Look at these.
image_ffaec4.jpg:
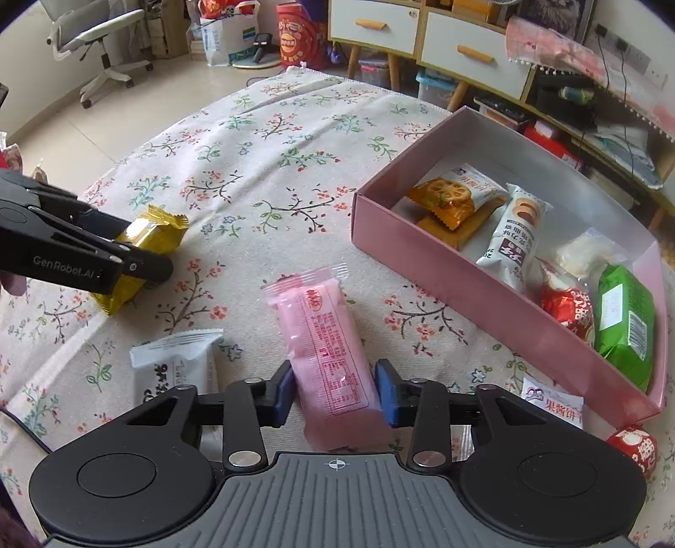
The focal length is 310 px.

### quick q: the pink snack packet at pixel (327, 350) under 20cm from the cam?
yes

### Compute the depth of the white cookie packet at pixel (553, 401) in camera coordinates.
14.5cm

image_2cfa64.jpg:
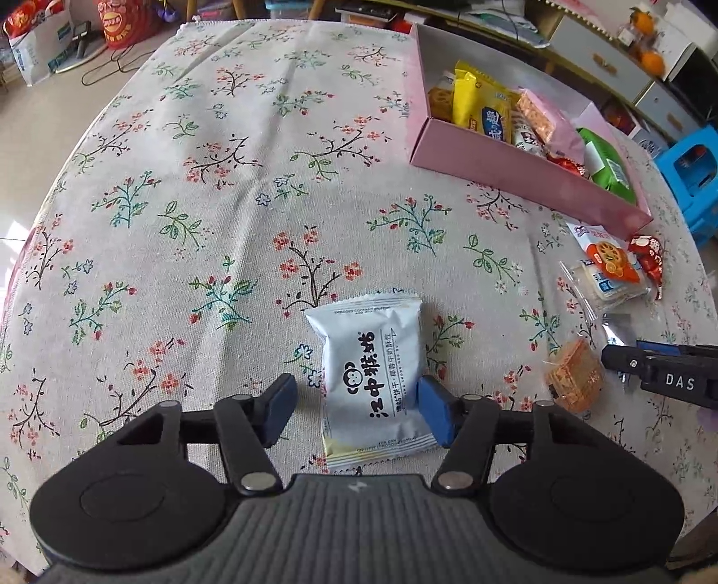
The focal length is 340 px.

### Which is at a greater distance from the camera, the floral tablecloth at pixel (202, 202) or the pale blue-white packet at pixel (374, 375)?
the floral tablecloth

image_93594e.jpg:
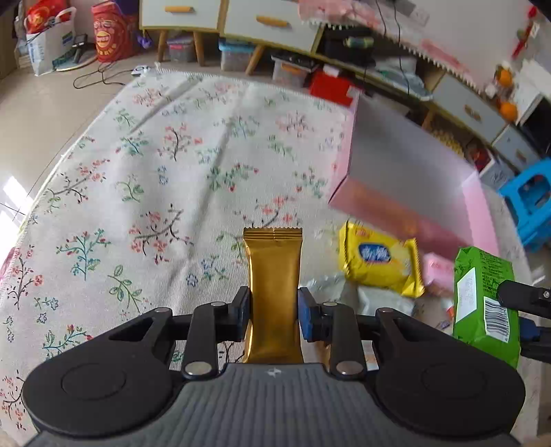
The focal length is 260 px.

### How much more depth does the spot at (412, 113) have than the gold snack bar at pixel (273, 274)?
93.9cm

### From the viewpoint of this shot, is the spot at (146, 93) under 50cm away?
yes

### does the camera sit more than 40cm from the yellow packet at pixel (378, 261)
no

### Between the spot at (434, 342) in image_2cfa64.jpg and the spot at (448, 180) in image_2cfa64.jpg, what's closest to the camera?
the spot at (434, 342) in image_2cfa64.jpg

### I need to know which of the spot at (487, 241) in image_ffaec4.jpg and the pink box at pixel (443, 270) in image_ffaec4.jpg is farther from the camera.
the spot at (487, 241) in image_ffaec4.jpg

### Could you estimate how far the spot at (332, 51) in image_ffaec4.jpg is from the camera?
103.1cm

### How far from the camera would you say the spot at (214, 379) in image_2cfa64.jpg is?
15.5cm

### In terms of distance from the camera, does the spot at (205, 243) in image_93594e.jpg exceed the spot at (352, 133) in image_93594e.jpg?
no

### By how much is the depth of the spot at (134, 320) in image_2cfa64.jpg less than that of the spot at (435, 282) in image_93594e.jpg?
5.5cm

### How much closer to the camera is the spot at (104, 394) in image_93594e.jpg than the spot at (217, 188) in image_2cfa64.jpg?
15.2cm

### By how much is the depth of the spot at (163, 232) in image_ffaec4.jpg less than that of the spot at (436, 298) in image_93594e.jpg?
4.7cm

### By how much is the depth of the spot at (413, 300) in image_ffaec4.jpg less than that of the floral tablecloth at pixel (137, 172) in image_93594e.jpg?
3.0cm

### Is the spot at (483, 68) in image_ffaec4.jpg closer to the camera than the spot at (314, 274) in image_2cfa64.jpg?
no

